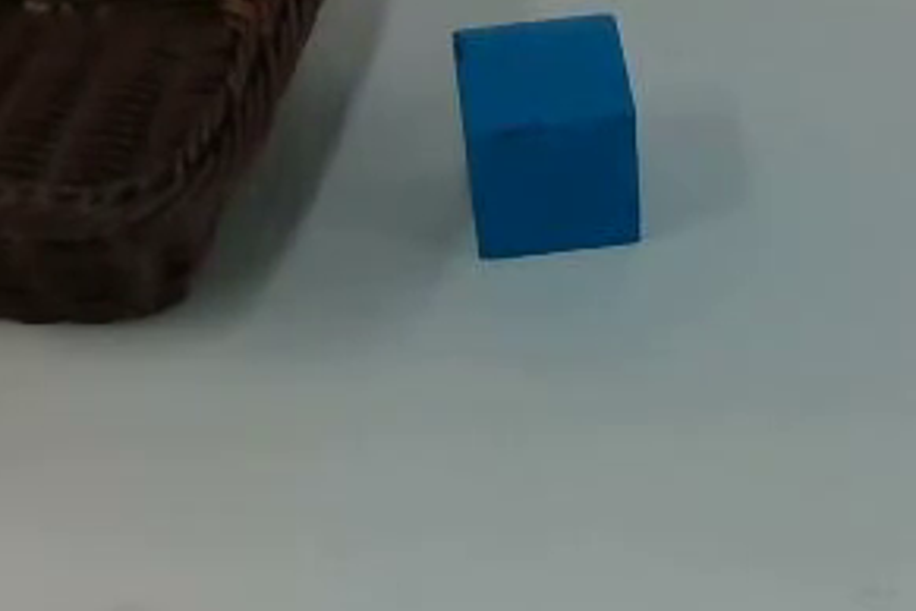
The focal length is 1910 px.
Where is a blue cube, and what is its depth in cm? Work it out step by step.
Location: (552, 133)
Edges: (538, 22), (564, 251)
Size in the image = sqrt((564 - 538)^2 + (251 - 22)^2) = 230 px
Actual size ≈ 6.8 cm
Distance from the camera = focal length * actual size / size in the image = 1910 * 6.8 / 230 = 56.5 cm
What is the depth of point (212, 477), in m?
0.527
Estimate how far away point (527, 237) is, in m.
0.576
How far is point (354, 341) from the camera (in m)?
0.560
